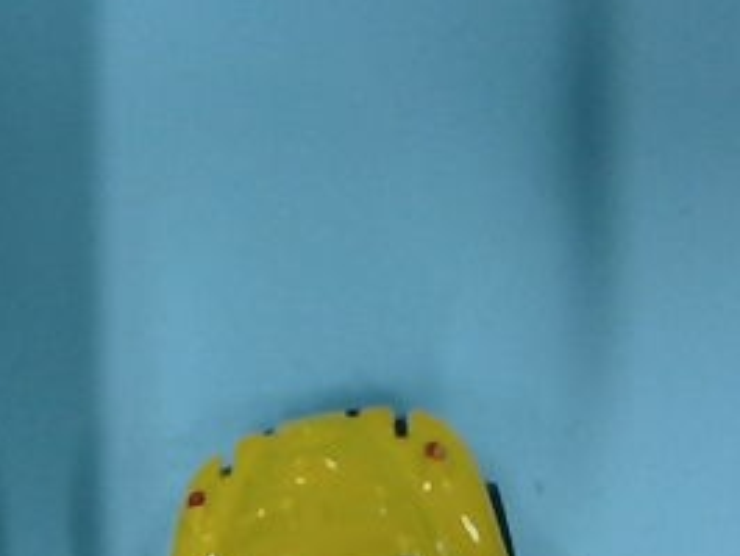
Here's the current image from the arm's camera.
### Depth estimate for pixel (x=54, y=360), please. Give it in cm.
Its depth is about 18.8 cm.

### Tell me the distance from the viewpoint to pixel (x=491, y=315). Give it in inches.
7.2 in, roughly.

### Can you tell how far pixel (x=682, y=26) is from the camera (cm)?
Around 17.8 cm.

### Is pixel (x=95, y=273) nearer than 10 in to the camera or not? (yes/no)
yes

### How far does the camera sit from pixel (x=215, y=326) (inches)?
Estimated at 7.3 in.

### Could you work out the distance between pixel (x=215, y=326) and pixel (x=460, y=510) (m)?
About 0.046 m, straight-line.

